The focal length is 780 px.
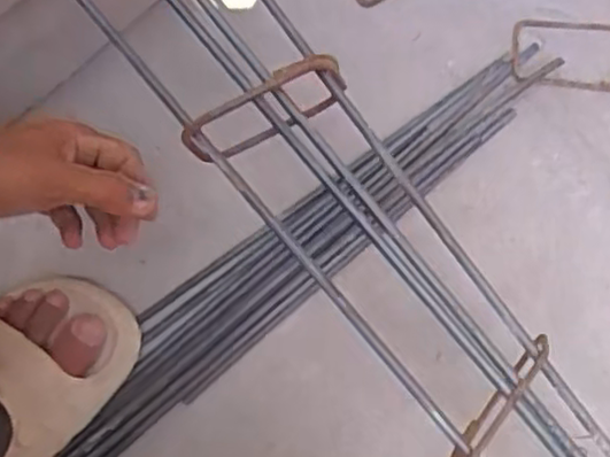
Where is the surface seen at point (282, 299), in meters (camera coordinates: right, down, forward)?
(-0.016, 0.053, 0.610)

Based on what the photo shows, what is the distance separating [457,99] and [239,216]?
21.2cm

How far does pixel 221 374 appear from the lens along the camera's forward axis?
0.625 metres

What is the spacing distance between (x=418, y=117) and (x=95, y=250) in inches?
11.30

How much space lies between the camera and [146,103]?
0.669 meters

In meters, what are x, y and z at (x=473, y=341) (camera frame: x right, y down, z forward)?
(0.101, 0.067, 0.462)

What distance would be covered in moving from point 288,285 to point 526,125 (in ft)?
0.774

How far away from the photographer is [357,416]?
1.985ft

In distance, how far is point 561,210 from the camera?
2.028 ft

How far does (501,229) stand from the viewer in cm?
62.5

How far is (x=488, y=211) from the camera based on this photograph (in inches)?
24.76

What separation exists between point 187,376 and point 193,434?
1.72 inches

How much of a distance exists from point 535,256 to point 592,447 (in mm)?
204

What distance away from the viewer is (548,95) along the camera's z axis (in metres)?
0.630

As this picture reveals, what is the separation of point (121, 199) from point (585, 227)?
356 mm

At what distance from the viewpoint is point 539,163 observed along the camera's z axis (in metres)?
0.626

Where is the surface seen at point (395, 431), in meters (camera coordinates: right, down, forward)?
(0.070, 0.152, 0.597)

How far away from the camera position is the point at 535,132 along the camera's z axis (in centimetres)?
62.9
